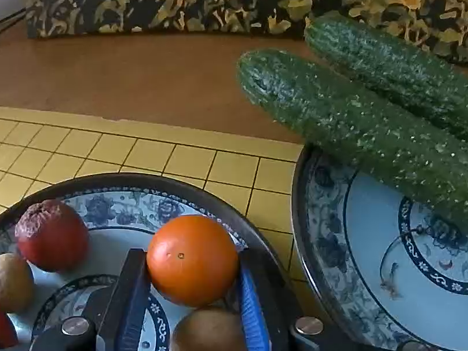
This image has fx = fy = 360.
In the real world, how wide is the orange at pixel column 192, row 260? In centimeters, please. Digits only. 2.9
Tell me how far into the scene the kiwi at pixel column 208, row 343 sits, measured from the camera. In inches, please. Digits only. 3.9
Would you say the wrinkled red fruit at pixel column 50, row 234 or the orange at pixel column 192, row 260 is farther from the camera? wrinkled red fruit
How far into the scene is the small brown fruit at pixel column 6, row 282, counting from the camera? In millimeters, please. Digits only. 118
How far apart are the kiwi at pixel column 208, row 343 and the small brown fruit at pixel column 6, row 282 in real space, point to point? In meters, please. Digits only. 0.079
